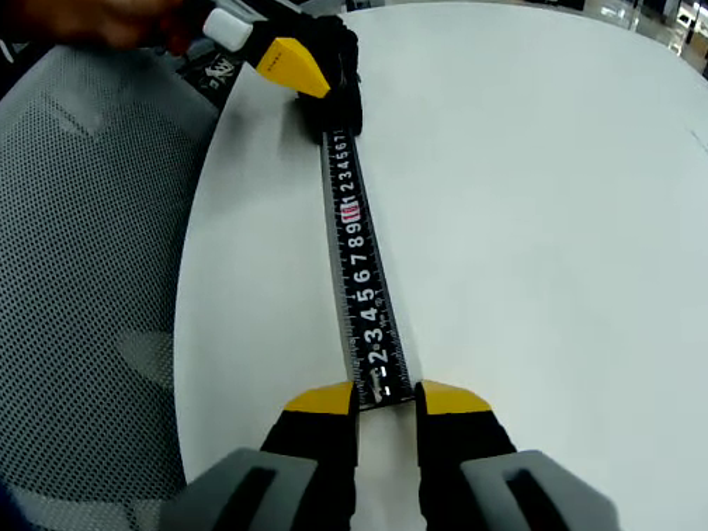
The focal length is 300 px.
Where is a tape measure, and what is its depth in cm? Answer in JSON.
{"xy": [371, 337], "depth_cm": 12.8}
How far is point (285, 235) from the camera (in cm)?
17.5
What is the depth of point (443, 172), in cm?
19.0
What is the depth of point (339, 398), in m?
0.092
